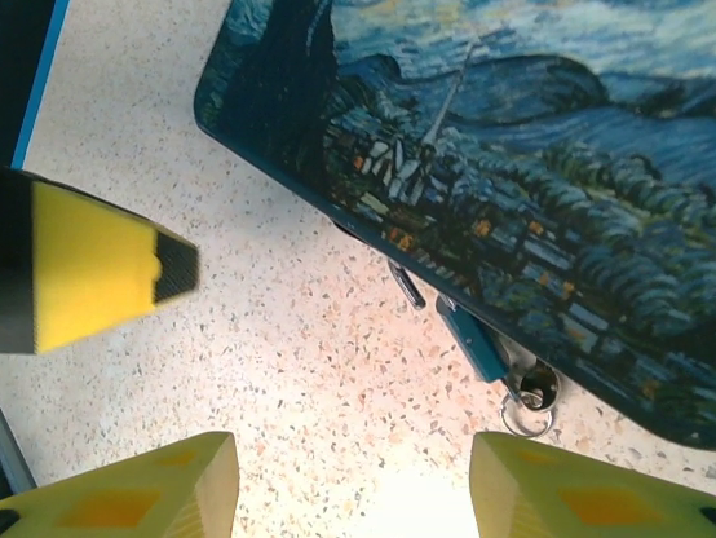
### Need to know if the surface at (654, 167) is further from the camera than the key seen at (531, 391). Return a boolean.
False

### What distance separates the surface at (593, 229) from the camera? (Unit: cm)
8.3 cm.

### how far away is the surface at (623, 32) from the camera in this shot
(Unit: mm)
84 mm.

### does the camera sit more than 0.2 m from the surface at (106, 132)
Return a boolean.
True

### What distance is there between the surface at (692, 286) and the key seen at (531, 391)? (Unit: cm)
9.2 cm.

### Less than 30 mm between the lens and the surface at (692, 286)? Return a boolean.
False

